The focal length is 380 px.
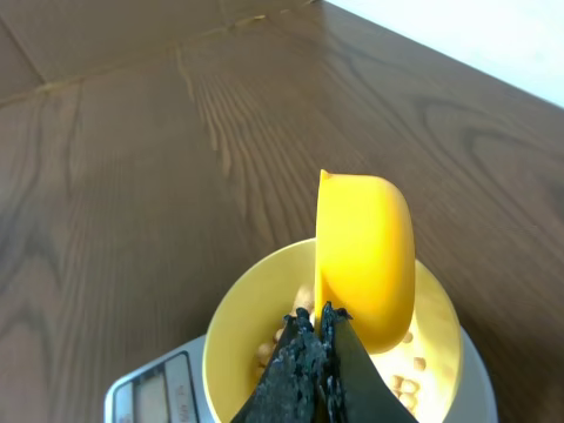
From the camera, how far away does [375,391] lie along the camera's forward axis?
60 mm

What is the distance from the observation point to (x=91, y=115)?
64.4cm

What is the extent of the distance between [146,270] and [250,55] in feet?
1.547

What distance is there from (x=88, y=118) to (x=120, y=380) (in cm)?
50.3

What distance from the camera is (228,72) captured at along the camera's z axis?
2.118 ft

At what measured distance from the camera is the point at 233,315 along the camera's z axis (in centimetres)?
20.6

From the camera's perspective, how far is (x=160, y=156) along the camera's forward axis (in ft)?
1.622

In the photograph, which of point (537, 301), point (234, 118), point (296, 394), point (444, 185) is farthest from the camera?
point (234, 118)

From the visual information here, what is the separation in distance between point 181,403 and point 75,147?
0.460m

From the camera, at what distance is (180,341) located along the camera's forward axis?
0.958 ft

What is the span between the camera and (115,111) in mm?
633

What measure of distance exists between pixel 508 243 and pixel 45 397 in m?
0.362

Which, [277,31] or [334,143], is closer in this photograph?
[334,143]

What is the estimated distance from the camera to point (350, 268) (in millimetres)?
110

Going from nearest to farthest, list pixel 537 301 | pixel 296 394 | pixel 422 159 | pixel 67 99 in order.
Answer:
pixel 296 394
pixel 537 301
pixel 422 159
pixel 67 99

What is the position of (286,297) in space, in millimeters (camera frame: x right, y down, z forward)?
(3, 51, 228)

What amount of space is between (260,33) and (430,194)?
0.568 metres

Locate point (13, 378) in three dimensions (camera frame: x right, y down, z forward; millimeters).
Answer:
(-205, 129, 305)

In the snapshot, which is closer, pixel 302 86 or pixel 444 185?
pixel 444 185

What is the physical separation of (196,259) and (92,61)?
631 mm

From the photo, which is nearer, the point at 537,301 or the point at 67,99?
the point at 537,301

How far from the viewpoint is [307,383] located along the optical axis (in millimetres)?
72

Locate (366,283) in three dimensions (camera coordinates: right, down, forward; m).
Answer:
(0.025, 0.021, 0.109)
